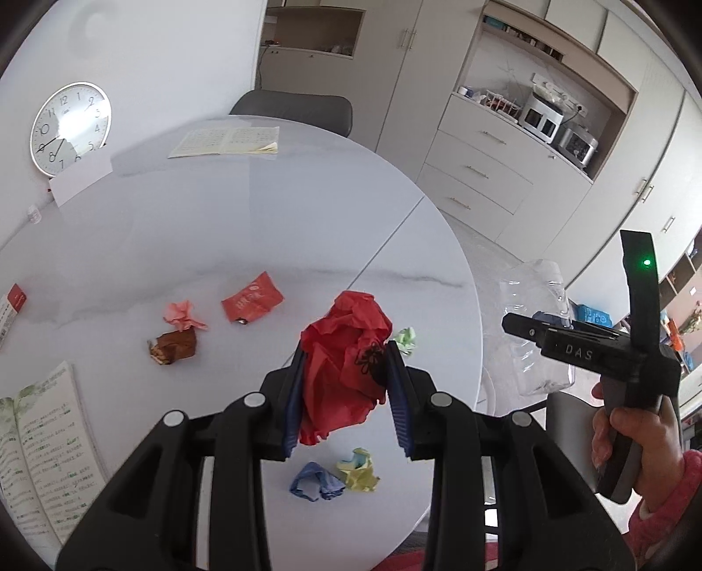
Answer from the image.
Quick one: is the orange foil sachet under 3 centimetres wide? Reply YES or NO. NO
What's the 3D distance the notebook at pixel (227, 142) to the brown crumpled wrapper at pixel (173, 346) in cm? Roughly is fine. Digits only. 61
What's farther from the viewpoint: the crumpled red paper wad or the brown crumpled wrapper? brown crumpled wrapper
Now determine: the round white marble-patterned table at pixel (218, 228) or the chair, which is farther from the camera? chair
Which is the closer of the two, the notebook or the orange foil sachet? orange foil sachet
